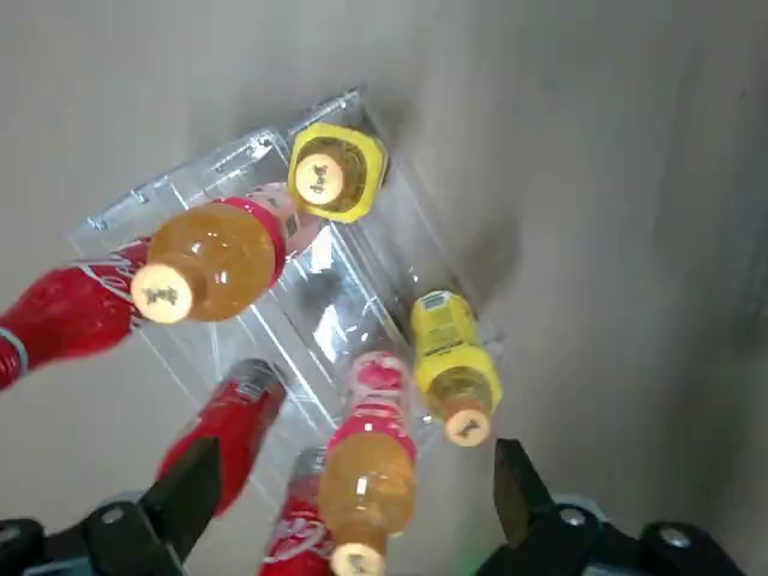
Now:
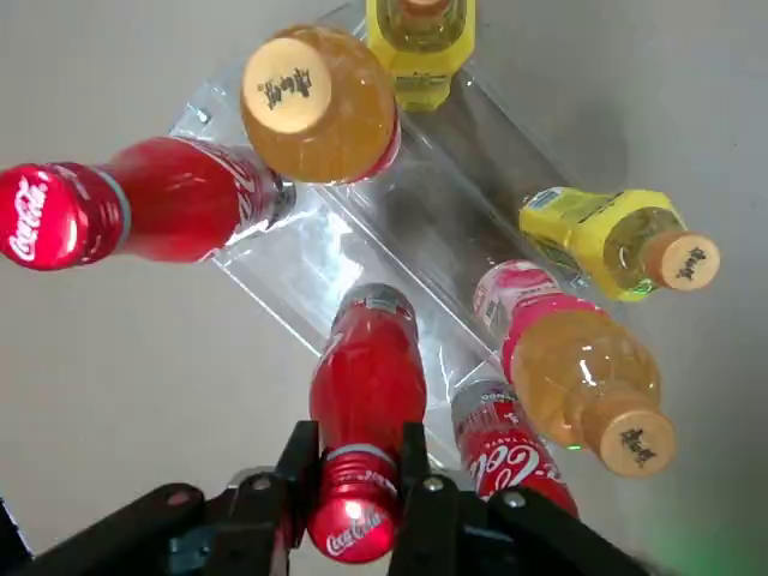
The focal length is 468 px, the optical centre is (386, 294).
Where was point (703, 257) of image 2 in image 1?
[478, 426]
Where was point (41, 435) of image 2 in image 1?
out of view
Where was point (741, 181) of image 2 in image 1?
[598, 326]
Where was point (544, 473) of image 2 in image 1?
[317, 550]
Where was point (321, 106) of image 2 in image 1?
[184, 309]
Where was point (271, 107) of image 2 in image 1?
[149, 304]
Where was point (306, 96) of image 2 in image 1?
[173, 304]
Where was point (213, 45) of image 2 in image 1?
[189, 85]
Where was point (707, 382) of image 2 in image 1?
hidden
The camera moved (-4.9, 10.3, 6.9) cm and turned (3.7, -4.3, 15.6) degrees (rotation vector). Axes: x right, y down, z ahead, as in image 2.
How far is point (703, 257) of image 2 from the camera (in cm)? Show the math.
In image 1: (478, 426)
Lens distortion: small
With the camera's turn undone = (478, 426) rotated by (-3.7, 4.3, -15.6) degrees = (555, 426)
Disparity in y = 426 − 257 = 169 px
Pixels from centre = 426 − 294 = 132 px
Depth = (focal length × move down − pixels from centre × move ahead) / disparity = (468 × 10.3 − 132 × 6.9) / 169 = (4820.4 − 910.8) / 169 = 3909.6 / 169 = 23.1 cm
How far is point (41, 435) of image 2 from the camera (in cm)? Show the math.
In image 1: out of view, so can't triangulate
Depth by eye ≈ 51.9 cm
